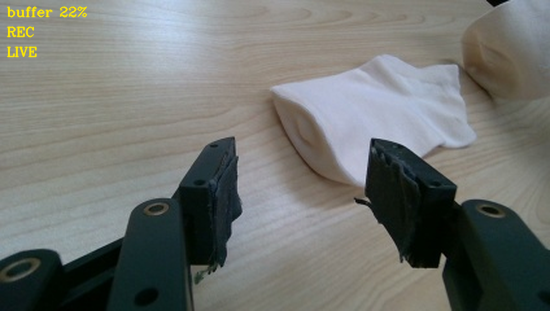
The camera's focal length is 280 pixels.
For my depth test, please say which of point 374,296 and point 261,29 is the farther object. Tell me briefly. For point 374,296 versus point 261,29, the deeper object is point 261,29.
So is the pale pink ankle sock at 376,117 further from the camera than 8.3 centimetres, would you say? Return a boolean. True
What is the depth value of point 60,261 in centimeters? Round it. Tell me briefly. The camera is separated from point 60,261 by 6 centimetres.
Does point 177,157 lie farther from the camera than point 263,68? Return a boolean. False
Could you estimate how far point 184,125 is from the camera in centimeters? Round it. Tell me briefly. The z-distance from the camera to point 184,125 is 14 centimetres.
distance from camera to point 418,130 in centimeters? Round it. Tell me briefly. From the lens, point 418,130 is about 19 centimetres away.
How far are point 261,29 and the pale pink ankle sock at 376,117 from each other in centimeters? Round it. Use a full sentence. A string stretched from point 261,29 to the pale pink ankle sock at 376,117 would measure 10 centimetres.
